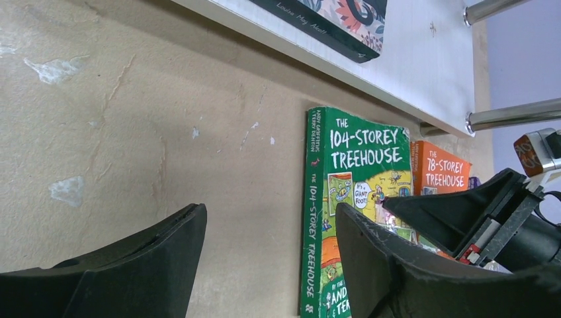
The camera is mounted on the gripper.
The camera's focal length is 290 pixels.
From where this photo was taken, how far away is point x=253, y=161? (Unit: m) 0.242m
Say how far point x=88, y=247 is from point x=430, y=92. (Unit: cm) 34.3cm
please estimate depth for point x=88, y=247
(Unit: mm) 166mm
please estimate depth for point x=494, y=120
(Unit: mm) 362mm
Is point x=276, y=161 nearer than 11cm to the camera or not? no
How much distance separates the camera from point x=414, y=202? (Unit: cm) 29.9cm
